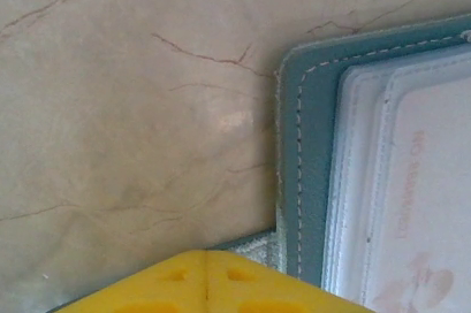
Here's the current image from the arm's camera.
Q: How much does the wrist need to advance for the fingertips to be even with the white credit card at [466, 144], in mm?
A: The white credit card at [466, 144] is 13mm ahead.
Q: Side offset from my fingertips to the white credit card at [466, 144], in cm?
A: About 5.5cm right, I think.
